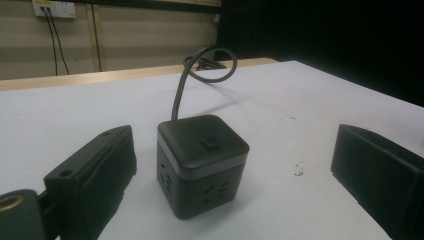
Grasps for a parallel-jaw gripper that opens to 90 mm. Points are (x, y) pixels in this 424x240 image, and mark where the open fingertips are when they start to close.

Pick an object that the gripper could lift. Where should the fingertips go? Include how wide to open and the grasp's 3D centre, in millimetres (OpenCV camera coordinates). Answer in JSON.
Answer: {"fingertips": [[145, 160], [248, 162]], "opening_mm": 88, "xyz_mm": [-11, 35, 186]}

